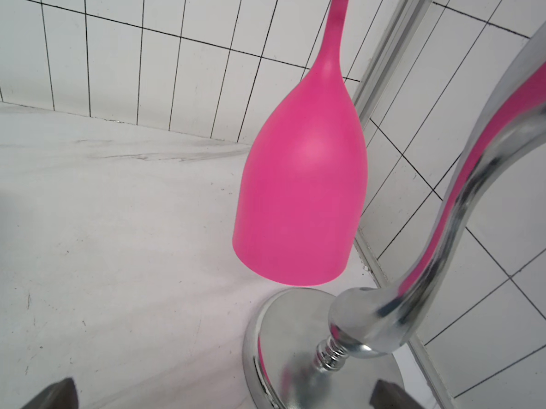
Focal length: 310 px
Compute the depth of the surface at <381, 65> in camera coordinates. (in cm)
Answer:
54.5cm.
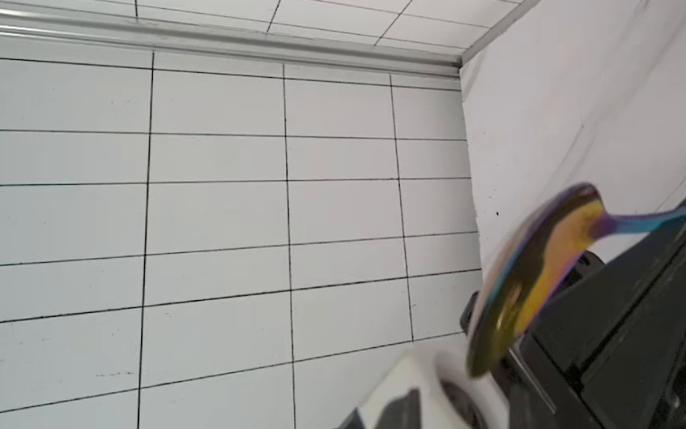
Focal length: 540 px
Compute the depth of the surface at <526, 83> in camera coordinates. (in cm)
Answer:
66.5cm.
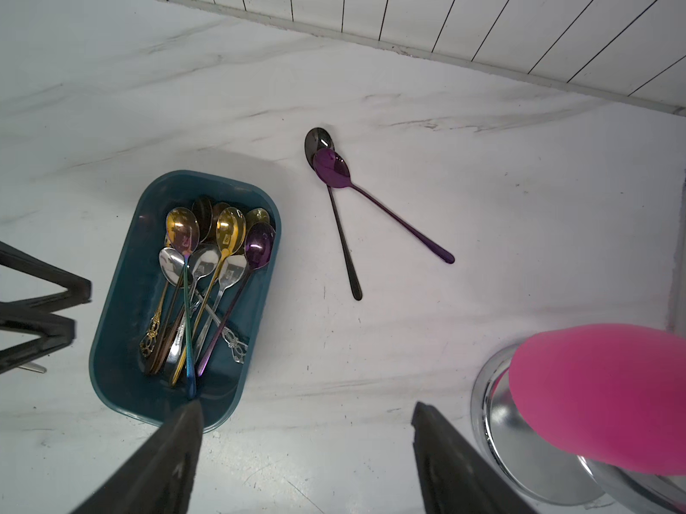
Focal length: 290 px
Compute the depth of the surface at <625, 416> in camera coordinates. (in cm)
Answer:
16.9cm.
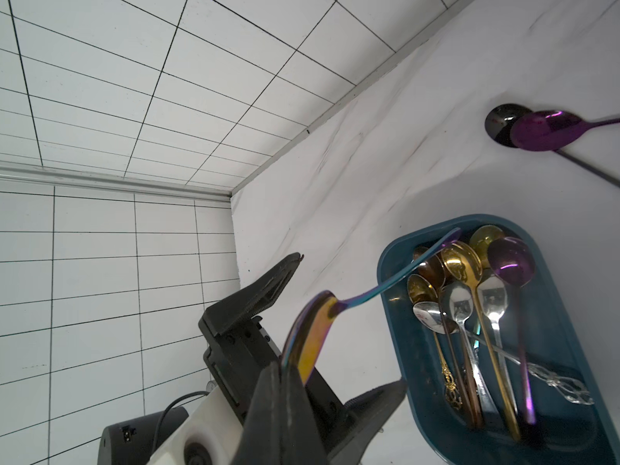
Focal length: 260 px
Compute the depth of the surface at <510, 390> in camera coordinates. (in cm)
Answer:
31.9cm.
